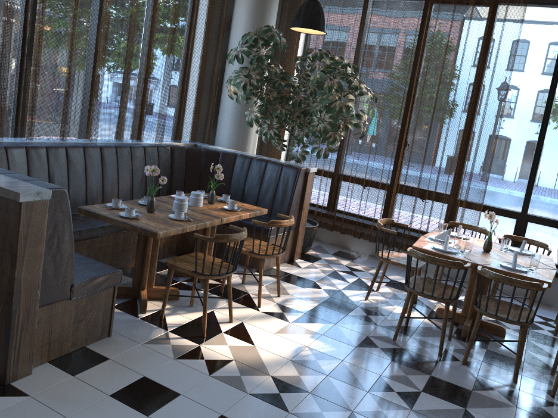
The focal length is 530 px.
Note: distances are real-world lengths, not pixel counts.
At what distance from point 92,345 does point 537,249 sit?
15.2 ft

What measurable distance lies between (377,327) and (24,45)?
4.04 meters

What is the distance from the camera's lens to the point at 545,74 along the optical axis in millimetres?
6317

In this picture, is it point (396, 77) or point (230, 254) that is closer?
point (230, 254)

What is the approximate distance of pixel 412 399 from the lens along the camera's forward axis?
12.2 ft

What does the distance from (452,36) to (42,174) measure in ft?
16.1

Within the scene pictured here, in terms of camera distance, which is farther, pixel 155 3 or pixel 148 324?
pixel 155 3

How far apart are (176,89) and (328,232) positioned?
2889mm

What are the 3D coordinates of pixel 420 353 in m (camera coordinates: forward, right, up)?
(4.47, 1.17, -1.19)

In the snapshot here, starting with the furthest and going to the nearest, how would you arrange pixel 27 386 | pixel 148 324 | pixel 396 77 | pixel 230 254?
pixel 396 77
pixel 230 254
pixel 148 324
pixel 27 386

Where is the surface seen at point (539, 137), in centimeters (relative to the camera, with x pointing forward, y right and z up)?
(633, 311, 85)

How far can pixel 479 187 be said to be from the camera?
21.0ft

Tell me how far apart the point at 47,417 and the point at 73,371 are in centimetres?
48

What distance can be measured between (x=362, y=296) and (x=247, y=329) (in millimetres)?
1683

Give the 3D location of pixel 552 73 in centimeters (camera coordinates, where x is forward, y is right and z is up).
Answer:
(628, 326, 162)

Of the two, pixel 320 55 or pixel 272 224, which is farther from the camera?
pixel 320 55

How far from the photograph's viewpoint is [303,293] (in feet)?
17.7

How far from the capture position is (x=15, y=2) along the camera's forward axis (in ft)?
14.5

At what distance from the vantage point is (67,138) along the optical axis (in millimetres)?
5244

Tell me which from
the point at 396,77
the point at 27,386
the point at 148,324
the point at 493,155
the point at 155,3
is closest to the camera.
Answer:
the point at 27,386

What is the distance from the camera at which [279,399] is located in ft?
11.3

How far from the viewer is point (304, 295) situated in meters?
5.35

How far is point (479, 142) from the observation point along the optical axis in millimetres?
6310
